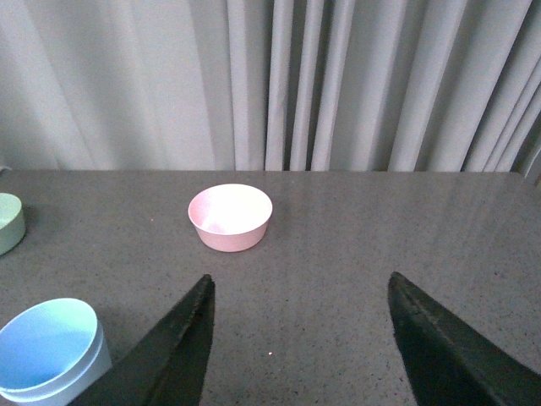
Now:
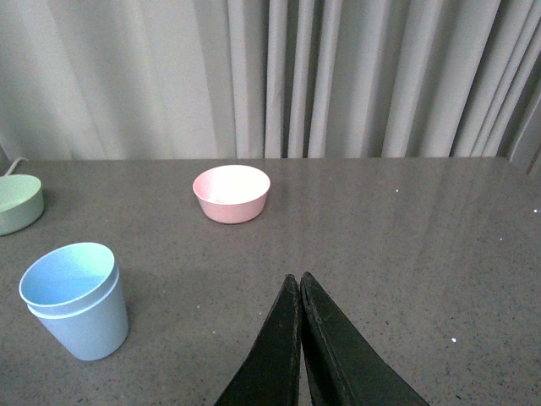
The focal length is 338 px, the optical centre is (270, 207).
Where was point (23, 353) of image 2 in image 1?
out of view
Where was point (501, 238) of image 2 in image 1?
[521, 273]
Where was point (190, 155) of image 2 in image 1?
[185, 165]
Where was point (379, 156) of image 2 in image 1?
[386, 168]
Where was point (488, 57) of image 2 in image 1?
[510, 69]
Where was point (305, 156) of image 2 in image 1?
[308, 169]
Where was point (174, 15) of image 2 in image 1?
[167, 17]
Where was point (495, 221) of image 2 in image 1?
[513, 250]
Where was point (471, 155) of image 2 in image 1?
[484, 169]
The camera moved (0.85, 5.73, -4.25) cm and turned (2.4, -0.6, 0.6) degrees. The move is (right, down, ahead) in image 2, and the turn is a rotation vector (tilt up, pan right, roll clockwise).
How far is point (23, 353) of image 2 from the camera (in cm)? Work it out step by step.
Match in image 1: out of view, so can't triangulate
Depth by eye ≈ 33.4 cm
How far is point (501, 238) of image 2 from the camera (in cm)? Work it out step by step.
Match in image 1: (521, 273)
Lens distortion: small
Without the rotation = (521, 273) rotated by (-2.4, 0.6, -0.6) degrees = (530, 286)
Shift in y = 286 - 238 = 48 px
Pixels from centre = 286 - 207 = 79 px
Depth = (focal length * move down - pixels from centre * move ahead) / shift = (338 * 5.73 - 79 * (-4.25)) / 48 = (1936.74 - (-335.75)) / 48 = 2272.49 / 48 = 47.3 cm
